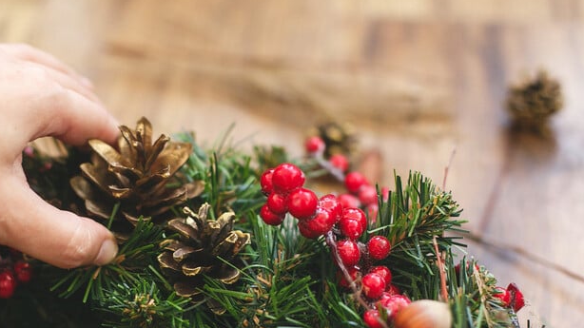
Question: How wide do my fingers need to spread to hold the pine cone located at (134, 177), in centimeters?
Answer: 4.6 cm.

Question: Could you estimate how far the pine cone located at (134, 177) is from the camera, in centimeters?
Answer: 41.6 cm.

